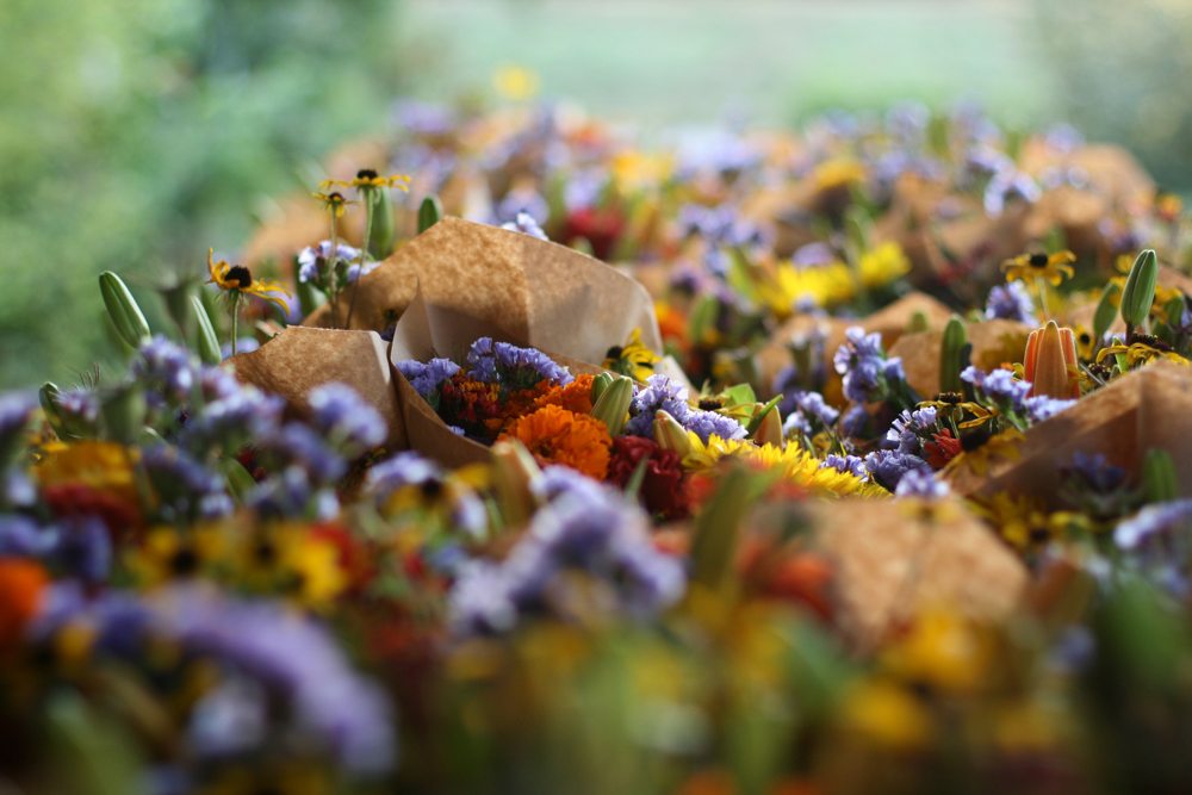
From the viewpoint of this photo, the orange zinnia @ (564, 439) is 38.9in away.
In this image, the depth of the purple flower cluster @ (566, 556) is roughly 29.3in.
